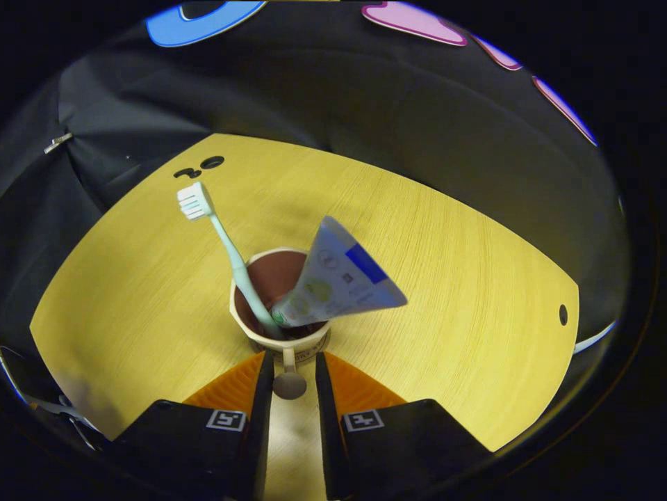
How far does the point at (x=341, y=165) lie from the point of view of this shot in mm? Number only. 406
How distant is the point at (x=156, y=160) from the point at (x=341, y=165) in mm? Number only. 534
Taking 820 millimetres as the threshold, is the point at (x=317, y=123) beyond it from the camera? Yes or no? No
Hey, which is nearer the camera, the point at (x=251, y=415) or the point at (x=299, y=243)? point at (x=251, y=415)
